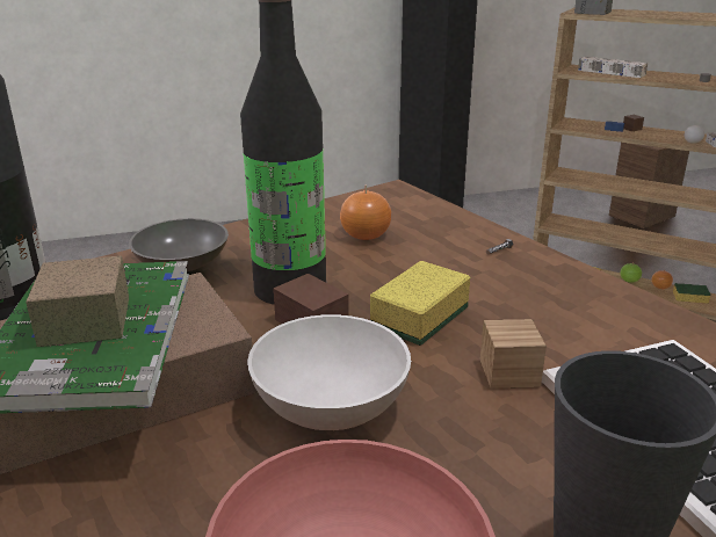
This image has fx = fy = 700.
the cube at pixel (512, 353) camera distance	57 cm
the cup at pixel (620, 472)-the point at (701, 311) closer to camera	The cup at pixel (620, 472)
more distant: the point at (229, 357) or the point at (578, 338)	The point at (578, 338)
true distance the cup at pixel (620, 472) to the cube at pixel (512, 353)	20 cm
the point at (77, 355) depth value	50 cm
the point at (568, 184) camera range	254 cm
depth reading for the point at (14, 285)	61 cm
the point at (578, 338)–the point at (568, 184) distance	200 cm
